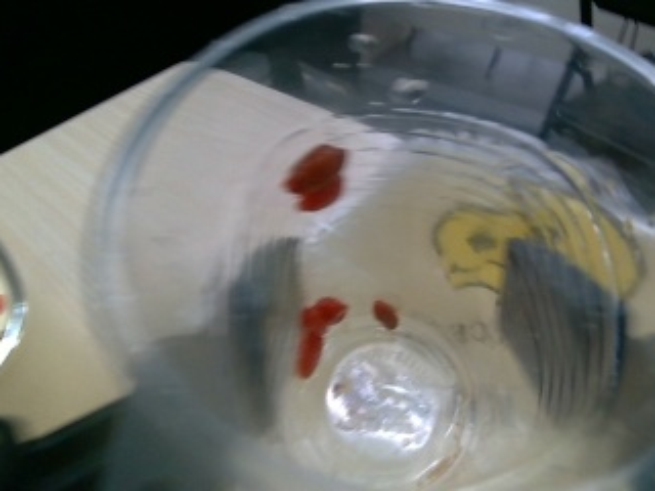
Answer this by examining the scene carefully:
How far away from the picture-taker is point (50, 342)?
340 millimetres

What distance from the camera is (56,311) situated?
35.9cm

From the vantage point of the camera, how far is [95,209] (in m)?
0.433

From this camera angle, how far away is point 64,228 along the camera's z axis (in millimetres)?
421

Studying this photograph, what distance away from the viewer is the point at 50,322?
35.2 centimetres

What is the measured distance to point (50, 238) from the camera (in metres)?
0.415

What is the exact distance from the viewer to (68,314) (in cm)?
35.7

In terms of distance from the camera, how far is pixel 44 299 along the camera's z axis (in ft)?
1.209

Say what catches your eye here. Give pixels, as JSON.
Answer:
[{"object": "clear cup", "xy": [422, 269]}]
